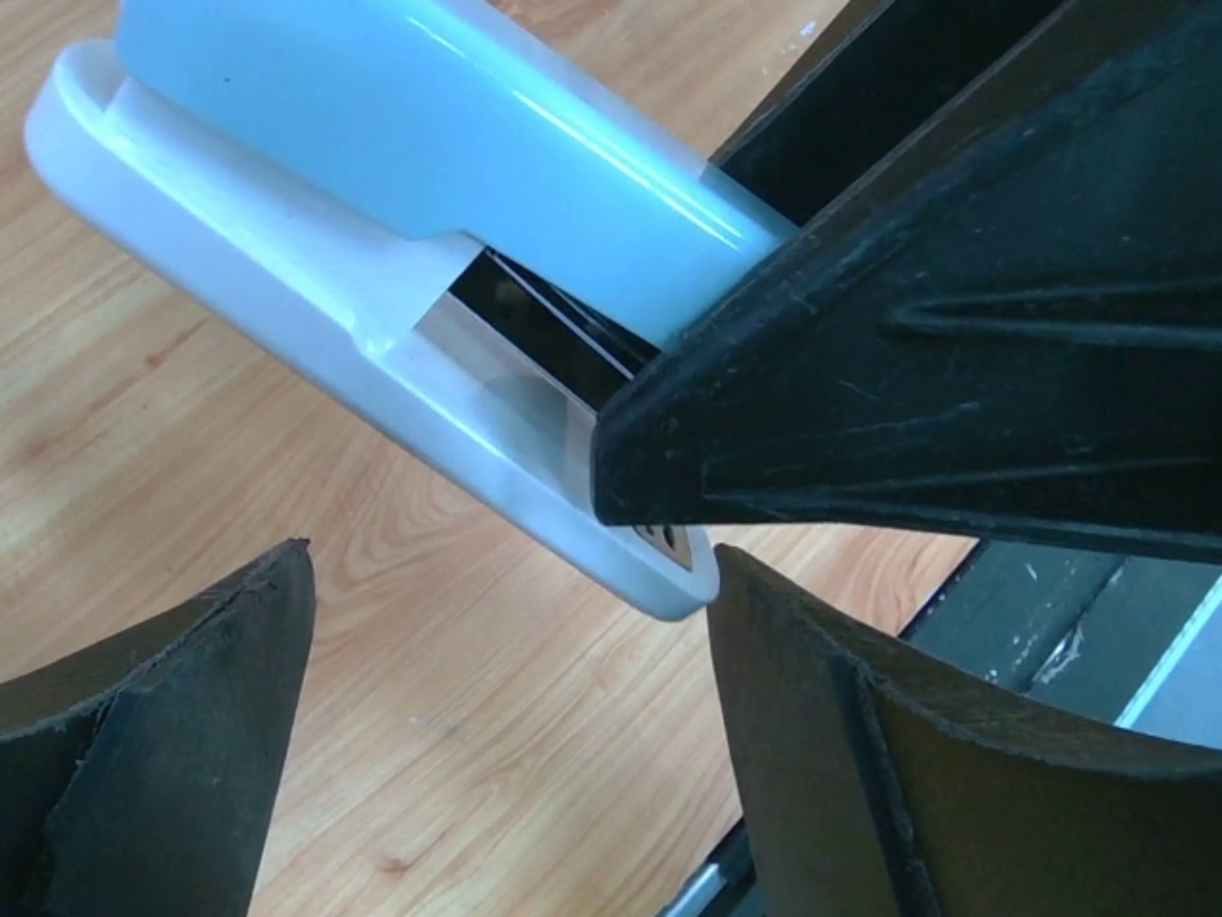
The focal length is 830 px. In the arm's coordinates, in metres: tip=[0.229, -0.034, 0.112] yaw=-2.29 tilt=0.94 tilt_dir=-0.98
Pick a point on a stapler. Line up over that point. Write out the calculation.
Stapler: pixel (352, 161)
Where the gripper would land: (509, 562)
Offset right in the image ≈ -0.037 m
Offset up in the image ≈ 0.047 m
Image right, in the arm's axes = (cos(yaw), sin(yaw)) = (cos(-2.29), sin(-2.29)) = (-0.659, -0.752)
Image up, in the arm's axes = (-sin(yaw), cos(yaw)) = (0.752, -0.659)
Move = offset right × image right + offset up × image up = -0.037 × (-0.659, -0.752) + 0.047 × (0.752, -0.659) = (0.060, -0.003) m
Goal = tip + move = (0.229, -0.034) + (0.060, -0.003) = (0.289, -0.037) m
Length of the move = √(0.060² + (-0.003)²) = 0.060 m
Lined up before the move (within 0.02 m)? 0.060 ≥ 0.02, so no
